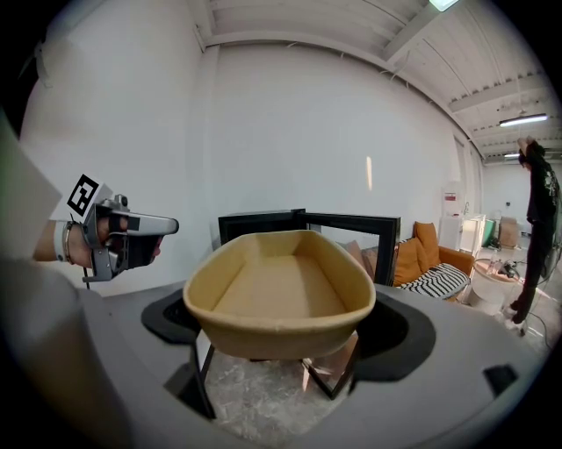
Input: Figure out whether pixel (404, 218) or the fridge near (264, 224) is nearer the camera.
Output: Should be the fridge near (264, 224).
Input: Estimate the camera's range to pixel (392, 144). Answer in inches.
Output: Depth: 38.0 inches.
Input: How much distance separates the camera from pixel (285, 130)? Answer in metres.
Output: Around 0.862 metres.
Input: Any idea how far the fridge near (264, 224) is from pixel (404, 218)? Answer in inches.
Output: Roughly 55.6 inches.
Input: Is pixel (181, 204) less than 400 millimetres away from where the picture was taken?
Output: no
